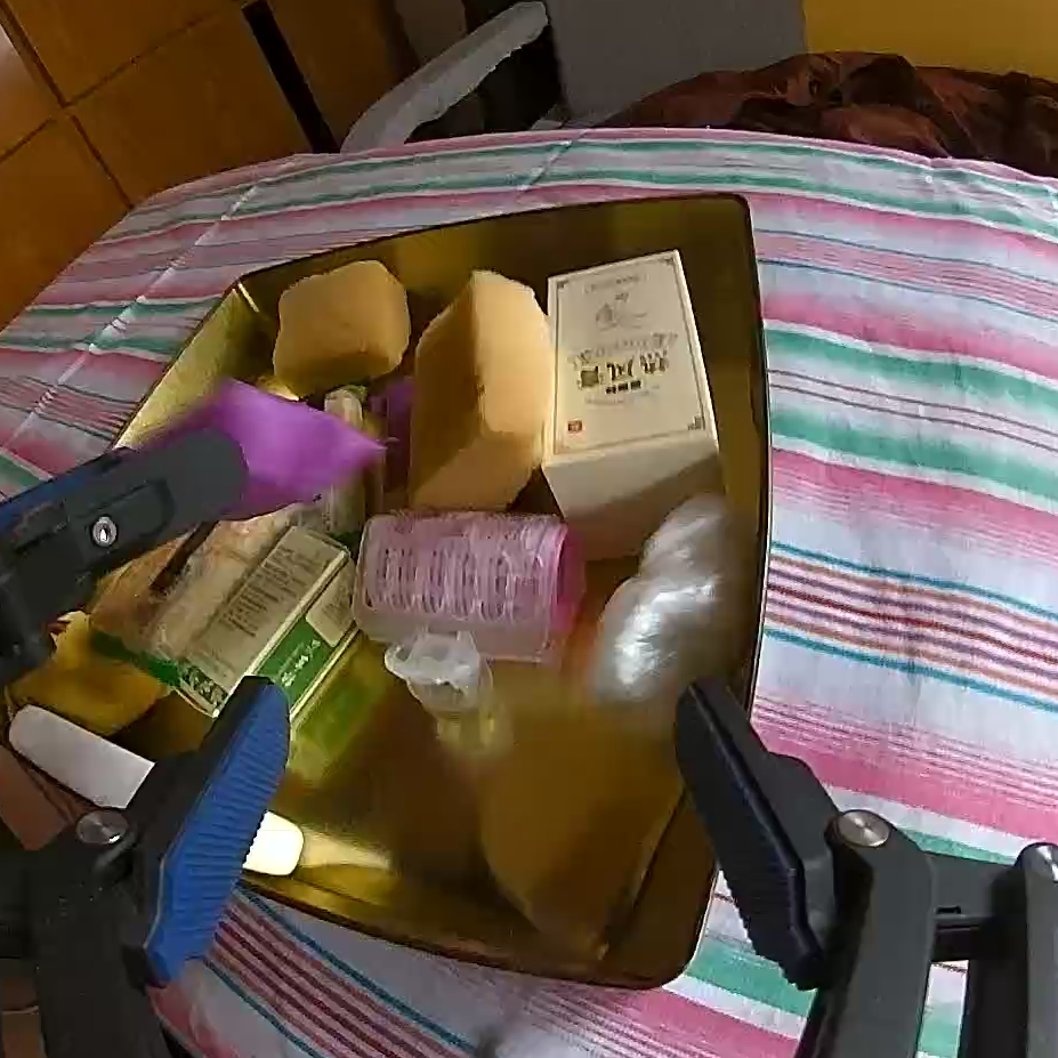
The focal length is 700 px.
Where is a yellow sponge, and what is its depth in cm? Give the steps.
Pixel: (485, 352)
Edge pixels: (476, 508), (488, 273)
Size in the image = sqrt((488 - 476)^2 + (508 - 273)^2) = 235 px
Real size: about 7.2 cm
Distance = focal length * real size / size in the image = 700 * 7.2 / 235 = 21.4 cm
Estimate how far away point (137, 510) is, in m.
0.126
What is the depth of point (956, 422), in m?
0.216
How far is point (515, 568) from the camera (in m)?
0.200
